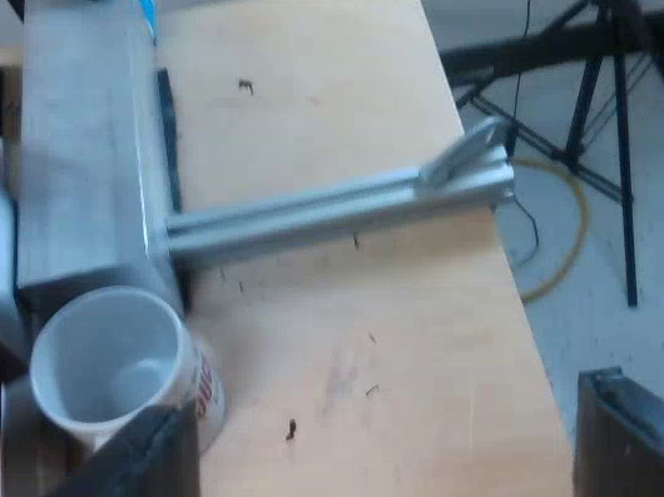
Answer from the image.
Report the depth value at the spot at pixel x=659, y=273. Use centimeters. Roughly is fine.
About 132 cm.
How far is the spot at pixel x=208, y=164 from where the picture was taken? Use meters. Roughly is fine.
0.59 m or so.
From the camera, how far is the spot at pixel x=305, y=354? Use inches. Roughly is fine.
I'd say 20 in.
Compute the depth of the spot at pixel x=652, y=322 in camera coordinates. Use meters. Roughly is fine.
1.27 m.
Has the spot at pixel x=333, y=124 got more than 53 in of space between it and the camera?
no
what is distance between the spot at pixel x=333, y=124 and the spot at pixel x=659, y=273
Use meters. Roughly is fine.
0.94 m or so.
